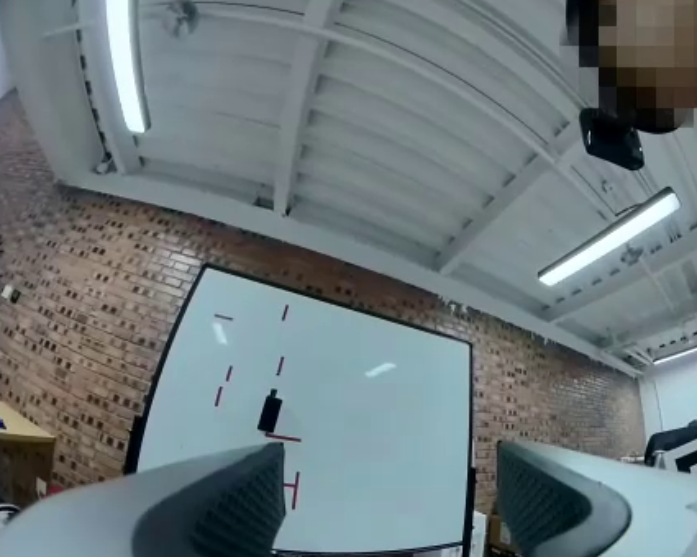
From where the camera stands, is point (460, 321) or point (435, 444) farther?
point (460, 321)

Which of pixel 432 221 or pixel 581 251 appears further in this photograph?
pixel 432 221

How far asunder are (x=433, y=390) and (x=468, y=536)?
0.64m

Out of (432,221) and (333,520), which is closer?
(333,520)

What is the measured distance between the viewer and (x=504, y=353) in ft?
6.52

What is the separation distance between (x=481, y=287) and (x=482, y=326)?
1.732 ft

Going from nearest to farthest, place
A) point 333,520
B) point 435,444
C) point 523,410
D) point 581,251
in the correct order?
point 333,520, point 435,444, point 581,251, point 523,410

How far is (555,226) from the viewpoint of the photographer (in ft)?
5.57

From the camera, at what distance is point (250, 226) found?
6.421 ft

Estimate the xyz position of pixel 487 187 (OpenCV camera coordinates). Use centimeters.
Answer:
(101.4, -73.0, 167.6)

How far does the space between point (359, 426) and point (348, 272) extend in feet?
4.39

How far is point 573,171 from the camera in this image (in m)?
1.29

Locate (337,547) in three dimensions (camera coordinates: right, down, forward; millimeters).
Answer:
(-82, 823, 502)

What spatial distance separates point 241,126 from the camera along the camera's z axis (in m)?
1.71

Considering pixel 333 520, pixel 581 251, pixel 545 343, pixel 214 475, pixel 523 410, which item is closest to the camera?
pixel 214 475

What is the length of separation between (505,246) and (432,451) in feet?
6.58

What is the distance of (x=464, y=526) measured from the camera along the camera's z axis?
58.2 cm

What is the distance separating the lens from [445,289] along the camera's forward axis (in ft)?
7.16

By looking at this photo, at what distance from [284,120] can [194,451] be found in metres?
1.69

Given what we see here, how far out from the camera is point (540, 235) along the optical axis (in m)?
1.82

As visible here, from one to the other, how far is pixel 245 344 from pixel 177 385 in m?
0.25

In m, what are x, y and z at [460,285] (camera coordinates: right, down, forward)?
(1.084, 0.048, 2.269)

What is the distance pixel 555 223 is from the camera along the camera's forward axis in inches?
65.94
